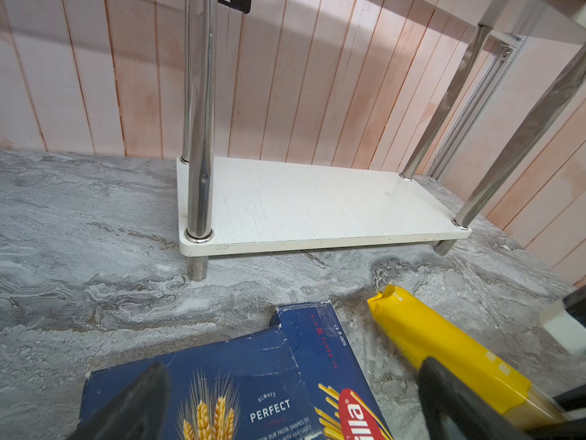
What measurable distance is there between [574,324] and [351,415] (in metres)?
0.18

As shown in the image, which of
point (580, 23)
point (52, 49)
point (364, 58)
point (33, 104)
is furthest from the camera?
point (364, 58)

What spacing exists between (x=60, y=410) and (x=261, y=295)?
0.627ft

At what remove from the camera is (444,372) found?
0.269ft

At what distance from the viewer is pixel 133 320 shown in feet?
0.83

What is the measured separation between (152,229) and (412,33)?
25.15 inches

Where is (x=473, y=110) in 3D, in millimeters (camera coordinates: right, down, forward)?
(520, -295, 742)

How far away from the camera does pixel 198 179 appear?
231 mm

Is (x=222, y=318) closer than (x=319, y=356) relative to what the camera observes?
No

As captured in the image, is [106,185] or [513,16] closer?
[513,16]

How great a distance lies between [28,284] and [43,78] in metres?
0.32

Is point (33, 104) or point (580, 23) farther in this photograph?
point (33, 104)

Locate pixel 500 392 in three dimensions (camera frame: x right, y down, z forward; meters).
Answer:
(0.189, 0.146, 0.227)

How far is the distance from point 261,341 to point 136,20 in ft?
1.55

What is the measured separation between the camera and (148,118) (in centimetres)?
47.0

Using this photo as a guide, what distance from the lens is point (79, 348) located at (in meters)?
0.22

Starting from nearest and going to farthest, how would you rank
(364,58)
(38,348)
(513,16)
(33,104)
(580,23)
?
(38,348) < (580,23) < (513,16) < (33,104) < (364,58)

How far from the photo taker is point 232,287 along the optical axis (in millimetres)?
312

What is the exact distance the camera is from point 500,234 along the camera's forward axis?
63.0 cm

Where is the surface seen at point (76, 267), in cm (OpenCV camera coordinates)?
(-23.8, 4.9, 28.0)

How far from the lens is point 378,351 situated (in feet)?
0.98

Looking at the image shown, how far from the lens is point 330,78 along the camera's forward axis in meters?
0.55

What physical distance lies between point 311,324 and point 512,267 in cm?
50.9
